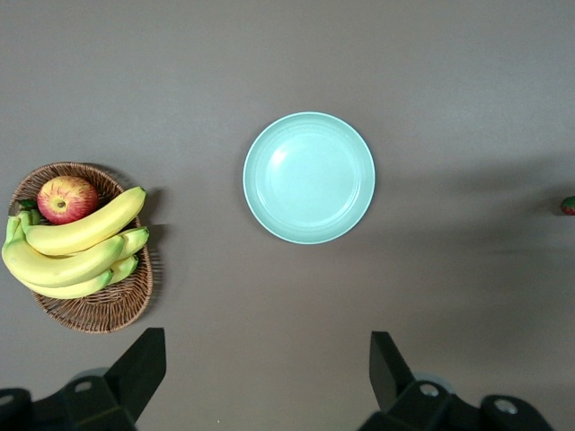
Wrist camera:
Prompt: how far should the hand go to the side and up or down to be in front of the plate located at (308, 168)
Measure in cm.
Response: Approximately 3.8 cm right and 10.8 cm up.

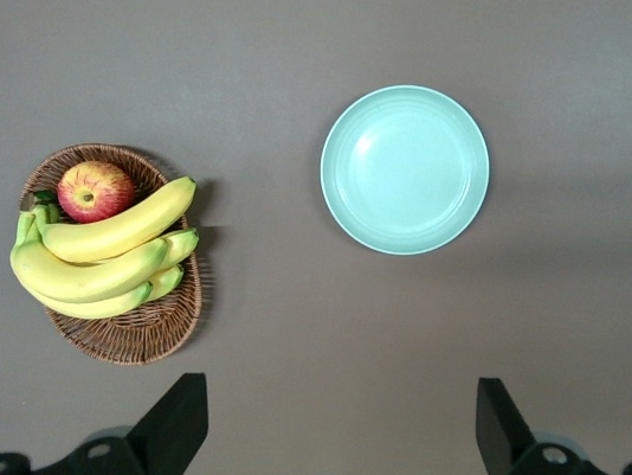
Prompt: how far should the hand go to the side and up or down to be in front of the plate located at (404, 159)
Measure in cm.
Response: Approximately 4.9 cm right and 11.3 cm up.

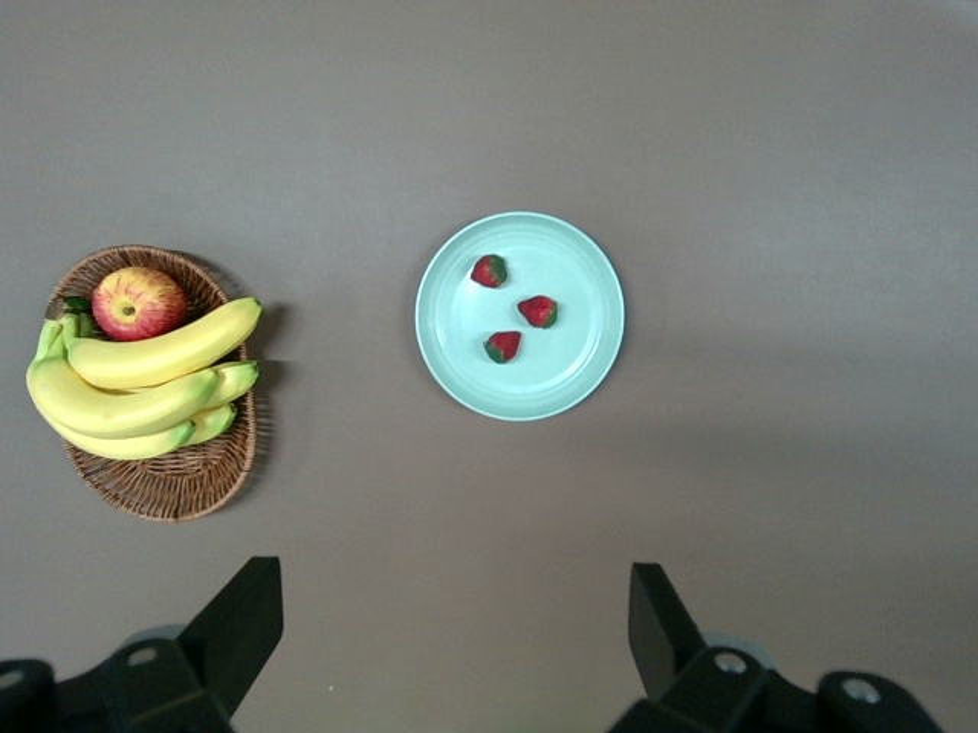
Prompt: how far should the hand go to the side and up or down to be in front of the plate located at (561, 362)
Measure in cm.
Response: Approximately 7.6 cm right and 3.5 cm up.

